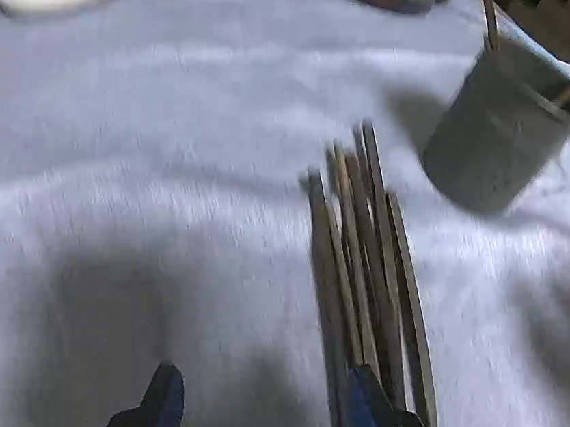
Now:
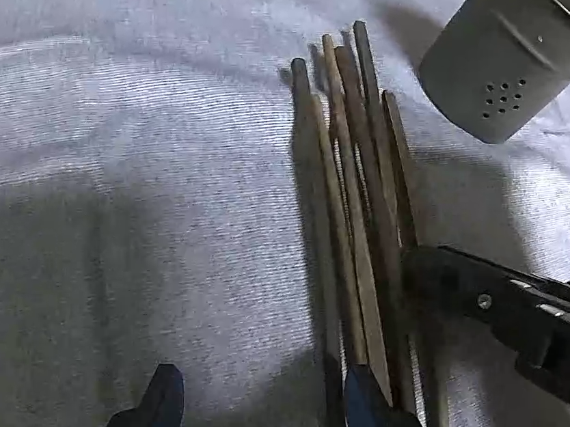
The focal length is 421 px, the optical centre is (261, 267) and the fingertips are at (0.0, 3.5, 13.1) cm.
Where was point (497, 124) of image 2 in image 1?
[493, 200]
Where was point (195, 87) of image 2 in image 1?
[230, 200]
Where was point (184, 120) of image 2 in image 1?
[224, 231]
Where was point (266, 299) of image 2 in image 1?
[294, 380]
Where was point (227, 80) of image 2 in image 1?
[256, 191]
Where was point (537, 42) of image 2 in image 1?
[518, 131]
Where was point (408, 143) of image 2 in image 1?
[409, 240]
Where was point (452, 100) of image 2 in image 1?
[452, 184]
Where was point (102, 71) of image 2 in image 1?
[153, 189]
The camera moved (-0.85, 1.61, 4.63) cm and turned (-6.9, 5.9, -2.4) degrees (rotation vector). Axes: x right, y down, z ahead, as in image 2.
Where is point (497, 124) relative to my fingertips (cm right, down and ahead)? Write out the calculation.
Match in image 1: (493, 200)
Lens distortion: too large to triangulate
Estimated depth: about 20.7 cm
Right of the camera: about 13.8 cm
Down from the camera: about -8.4 cm
Offset = (right, down, depth) - fingertips = (13.8, -8.4, 20.7) - (0.0, 3.5, 13.1) = (13.8, -11.9, 7.6) cm
Would the fingertips close on that exact spot? no
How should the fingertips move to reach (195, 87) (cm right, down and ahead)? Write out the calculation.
Match in image 1: (230, 200)
Lens distortion: too large to triangulate
Estimated depth: about 17.2 cm
Right of the camera: about -2.9 cm
Down from the camera: about -8.0 cm
Offset = (right, down, depth) - fingertips = (-2.9, -8.0, 17.2) - (0.0, 3.5, 13.1) = (-2.9, -11.5, 4.1) cm
Would the fingertips close on that exact spot? no
